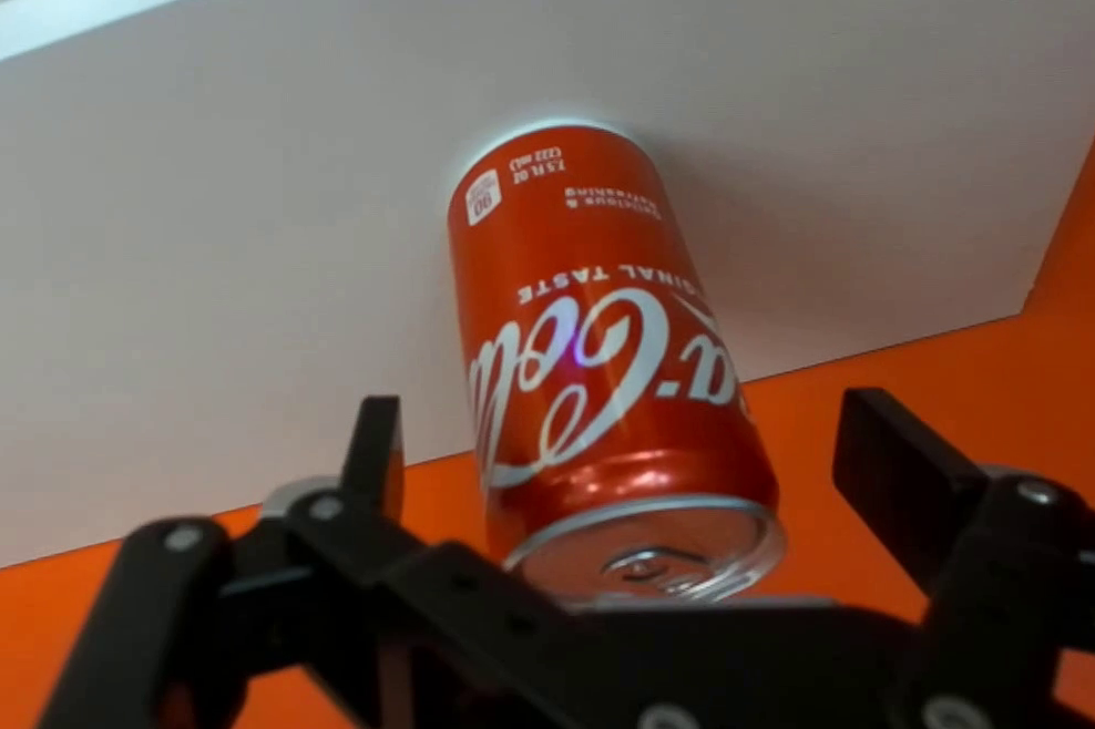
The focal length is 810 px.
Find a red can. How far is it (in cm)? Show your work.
Position in the image: (594, 230)
Edges: (469, 386), (728, 350)
Apparent span = √((728 − 469)² + (386 − 350)²) = 261 px
True span ≈ 5.3 cm
Distance = focal length × true span ÷ apparent span = 810 × 5.3 ÷ 261 = 16.4 cm
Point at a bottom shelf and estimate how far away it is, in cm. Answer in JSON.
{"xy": [140, 243], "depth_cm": 21.2}
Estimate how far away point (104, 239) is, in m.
0.210
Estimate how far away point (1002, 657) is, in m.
0.076
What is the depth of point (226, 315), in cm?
23.8
